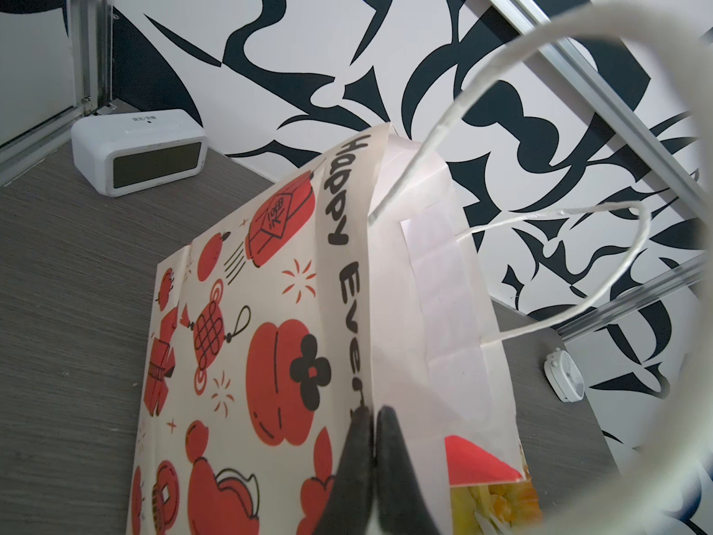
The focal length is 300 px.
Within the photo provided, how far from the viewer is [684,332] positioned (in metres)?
0.652

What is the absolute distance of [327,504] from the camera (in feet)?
0.209

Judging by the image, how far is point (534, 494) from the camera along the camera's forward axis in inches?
16.83

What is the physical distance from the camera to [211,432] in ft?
0.511

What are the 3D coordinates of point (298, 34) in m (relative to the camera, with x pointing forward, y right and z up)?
(0.419, -0.082, 0.311)

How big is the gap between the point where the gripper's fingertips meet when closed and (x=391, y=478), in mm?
28

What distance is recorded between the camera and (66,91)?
442 mm

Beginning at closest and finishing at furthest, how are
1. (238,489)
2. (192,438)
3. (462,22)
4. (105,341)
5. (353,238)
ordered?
(353,238), (238,489), (192,438), (105,341), (462,22)

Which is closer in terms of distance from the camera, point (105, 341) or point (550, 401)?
point (105, 341)

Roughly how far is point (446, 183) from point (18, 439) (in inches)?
14.44

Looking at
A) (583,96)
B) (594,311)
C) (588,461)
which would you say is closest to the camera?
(583,96)

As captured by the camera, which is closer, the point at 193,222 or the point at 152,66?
the point at 193,222

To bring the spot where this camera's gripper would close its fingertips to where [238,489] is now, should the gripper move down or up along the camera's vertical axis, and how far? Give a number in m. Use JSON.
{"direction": "down", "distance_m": 0.041}

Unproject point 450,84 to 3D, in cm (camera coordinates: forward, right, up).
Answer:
(45.2, 14.8, 27.0)

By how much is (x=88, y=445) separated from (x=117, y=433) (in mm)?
18

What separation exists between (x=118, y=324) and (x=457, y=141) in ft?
1.753

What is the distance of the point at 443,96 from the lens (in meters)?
0.464

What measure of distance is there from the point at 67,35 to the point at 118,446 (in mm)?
488

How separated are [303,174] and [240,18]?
0.407 meters

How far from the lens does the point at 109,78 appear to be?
0.466 meters

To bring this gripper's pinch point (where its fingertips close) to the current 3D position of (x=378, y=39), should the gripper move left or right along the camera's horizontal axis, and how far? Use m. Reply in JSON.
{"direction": "right", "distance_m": 0.028}

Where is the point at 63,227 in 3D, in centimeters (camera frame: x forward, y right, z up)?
(33.4, -31.3, 4.1)

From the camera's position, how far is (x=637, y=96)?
437 mm

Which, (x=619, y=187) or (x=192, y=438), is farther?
(x=619, y=187)

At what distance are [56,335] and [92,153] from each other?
0.176 metres

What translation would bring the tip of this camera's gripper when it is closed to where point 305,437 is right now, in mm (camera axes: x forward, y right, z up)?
(15, -22, -10)

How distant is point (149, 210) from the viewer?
1.297 ft
